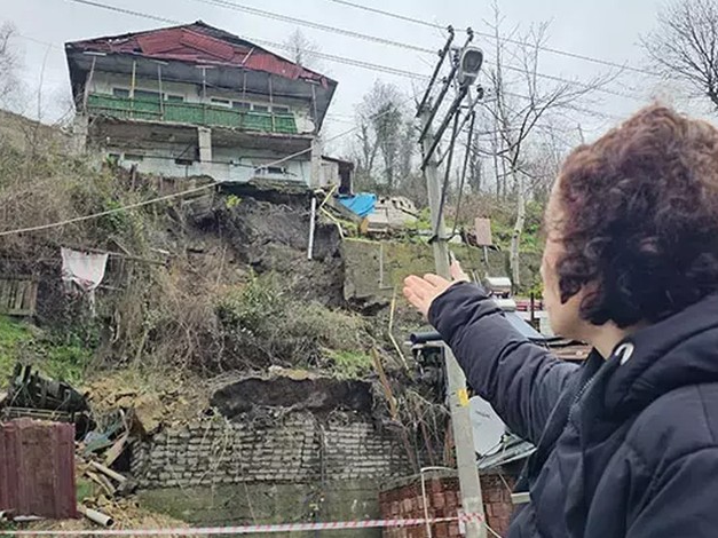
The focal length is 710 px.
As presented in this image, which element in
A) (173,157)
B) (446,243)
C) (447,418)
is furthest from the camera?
(173,157)

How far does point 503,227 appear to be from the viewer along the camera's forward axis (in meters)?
23.3

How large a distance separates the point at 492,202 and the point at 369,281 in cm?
933

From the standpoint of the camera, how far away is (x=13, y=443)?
8530 millimetres

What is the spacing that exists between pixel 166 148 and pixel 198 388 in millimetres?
14129

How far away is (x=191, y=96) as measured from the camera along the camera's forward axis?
25.8 metres

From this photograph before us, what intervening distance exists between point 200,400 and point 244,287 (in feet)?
13.2

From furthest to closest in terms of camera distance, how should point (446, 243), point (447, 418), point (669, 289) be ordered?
1. point (447, 418)
2. point (446, 243)
3. point (669, 289)

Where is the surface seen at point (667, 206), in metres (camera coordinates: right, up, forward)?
(0.46, 0.09, 1.05)

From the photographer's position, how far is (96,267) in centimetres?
1396

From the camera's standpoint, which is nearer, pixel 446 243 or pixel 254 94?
pixel 446 243

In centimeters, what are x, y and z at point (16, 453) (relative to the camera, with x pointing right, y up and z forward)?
(-397, -215, 850)

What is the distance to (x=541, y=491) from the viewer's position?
1.10 m

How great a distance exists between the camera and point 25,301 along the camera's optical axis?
1365cm

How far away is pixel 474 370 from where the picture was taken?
6.04 ft

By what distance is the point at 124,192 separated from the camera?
16.4 m

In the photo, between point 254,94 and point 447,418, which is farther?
point 254,94

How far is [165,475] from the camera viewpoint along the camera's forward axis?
10364 millimetres

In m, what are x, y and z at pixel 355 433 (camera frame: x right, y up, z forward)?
(-0.05, -2.66, 11.60)

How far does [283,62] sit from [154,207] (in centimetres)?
1180

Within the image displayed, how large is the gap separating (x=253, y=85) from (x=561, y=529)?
2647cm

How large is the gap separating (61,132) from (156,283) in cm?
641

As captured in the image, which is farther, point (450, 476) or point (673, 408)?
point (450, 476)
